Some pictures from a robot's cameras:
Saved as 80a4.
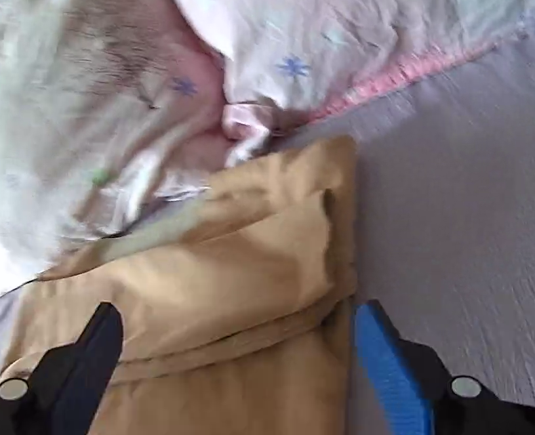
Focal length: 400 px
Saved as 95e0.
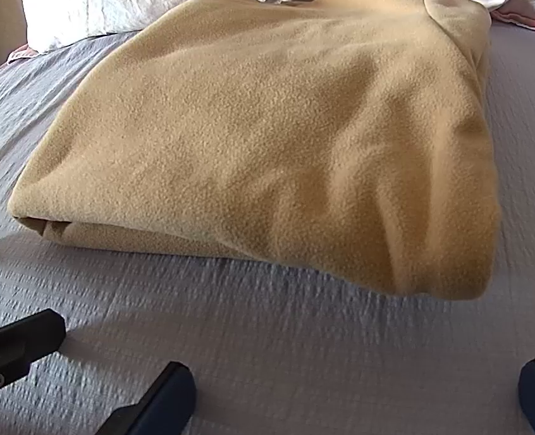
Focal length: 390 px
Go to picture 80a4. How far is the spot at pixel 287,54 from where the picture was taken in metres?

0.336 m

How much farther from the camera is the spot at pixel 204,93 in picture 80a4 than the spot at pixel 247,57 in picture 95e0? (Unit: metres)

0.243 m

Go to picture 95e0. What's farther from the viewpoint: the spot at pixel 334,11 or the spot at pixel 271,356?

the spot at pixel 334,11

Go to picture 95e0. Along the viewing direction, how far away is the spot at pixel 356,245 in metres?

0.104 m

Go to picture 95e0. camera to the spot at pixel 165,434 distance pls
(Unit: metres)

0.093 m

